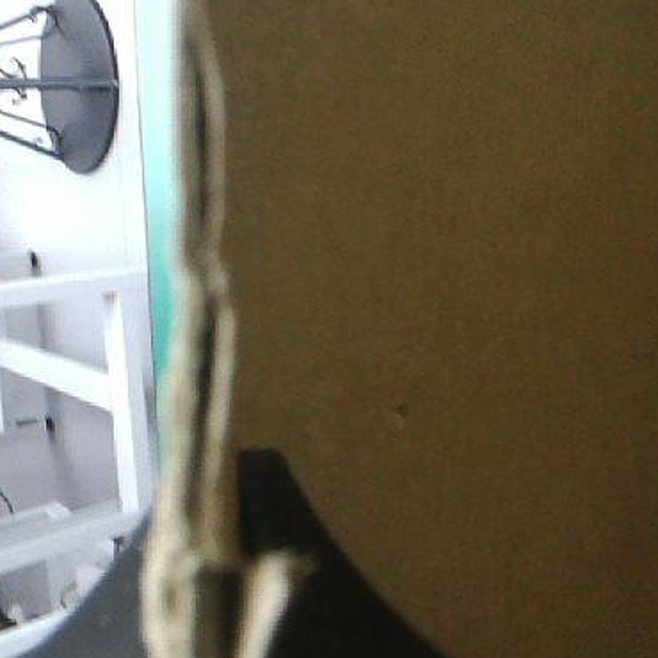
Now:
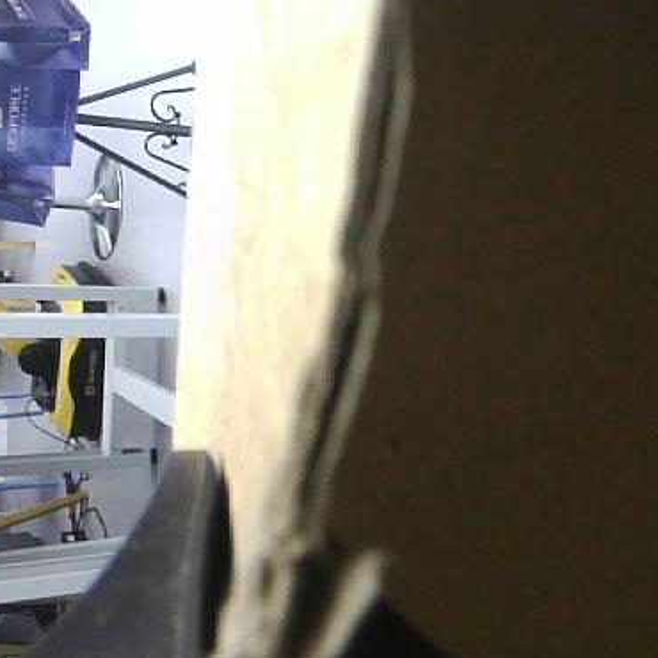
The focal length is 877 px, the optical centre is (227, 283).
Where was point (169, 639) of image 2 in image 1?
on the gripper
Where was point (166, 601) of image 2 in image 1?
on the gripper
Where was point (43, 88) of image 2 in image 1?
out of view
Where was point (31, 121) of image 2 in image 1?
out of view
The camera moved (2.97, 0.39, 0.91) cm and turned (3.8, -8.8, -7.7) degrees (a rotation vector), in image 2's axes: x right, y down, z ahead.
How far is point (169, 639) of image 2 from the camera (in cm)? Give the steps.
Match in image 1: it moves with the camera, so can't triangulate
Depth by eye ≈ 7.3 cm
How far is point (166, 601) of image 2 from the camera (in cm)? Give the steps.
Match in image 1: it moves with the camera, so can't triangulate
Depth by eye ≈ 7.9 cm
